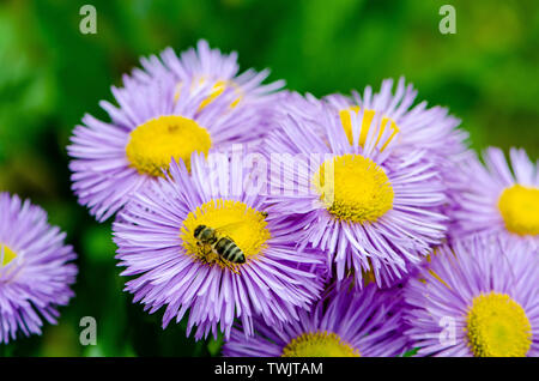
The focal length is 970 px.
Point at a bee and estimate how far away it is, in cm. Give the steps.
Location: (220, 245)
Opposite edges: (195, 228), (244, 260)
Size in pixels = sqrt((244 - 195)^2 + (260 - 228)^2) = 59 px
Actual size ≈ 1.1 cm
Depth = focal length * actual size / size in pixels = 970 * 1.1 / 59 = 18.1 cm
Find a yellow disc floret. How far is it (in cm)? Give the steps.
Location: (228, 227)
Opposite edges: (181, 229), (267, 229)
Size in pixels = 267 - 181 = 86 px
Actual size ≈ 1.7 cm
Depth = focal length * actual size / size in pixels = 970 * 1.7 / 86 = 19.2 cm
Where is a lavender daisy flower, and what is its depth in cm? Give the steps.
Location: (211, 261)
Opposite edges: (125, 209), (314, 297)
Size in pixels = sqrt((314 - 125)^2 + (297 - 209)^2) = 208 px
Actual size ≈ 4.0 cm
Depth = focal length * actual size / size in pixels = 970 * 4.0 / 208 = 18.7 cm
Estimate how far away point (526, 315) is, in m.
0.198
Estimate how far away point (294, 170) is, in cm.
19.0
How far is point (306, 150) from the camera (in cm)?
19.4
